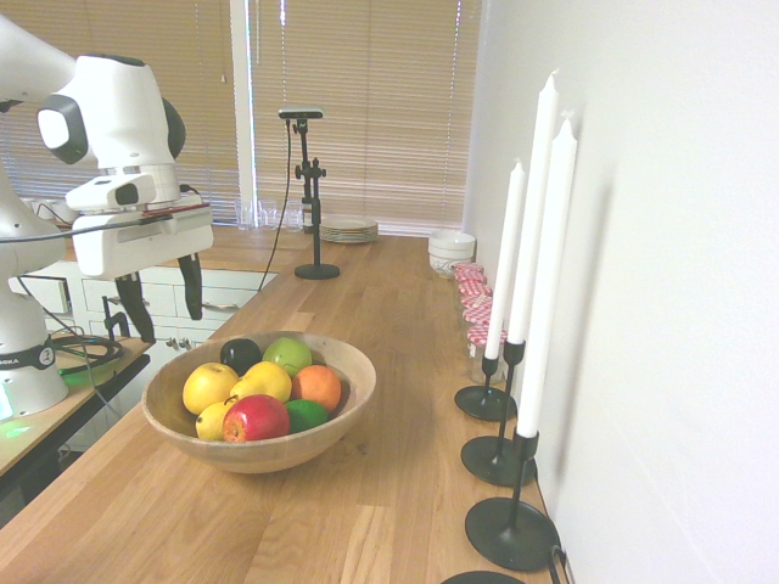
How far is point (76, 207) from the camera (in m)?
0.534
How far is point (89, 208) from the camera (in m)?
0.528
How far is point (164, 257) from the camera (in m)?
0.619
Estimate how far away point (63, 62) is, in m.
0.698
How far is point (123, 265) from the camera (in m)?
0.560
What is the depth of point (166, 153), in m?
0.588
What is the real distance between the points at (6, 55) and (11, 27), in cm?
4.9
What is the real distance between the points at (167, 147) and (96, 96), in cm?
8.8
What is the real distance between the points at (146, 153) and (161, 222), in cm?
9.0
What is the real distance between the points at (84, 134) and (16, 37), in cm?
25.4
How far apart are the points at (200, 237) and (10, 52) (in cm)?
36.3
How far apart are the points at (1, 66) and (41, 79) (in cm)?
4.6
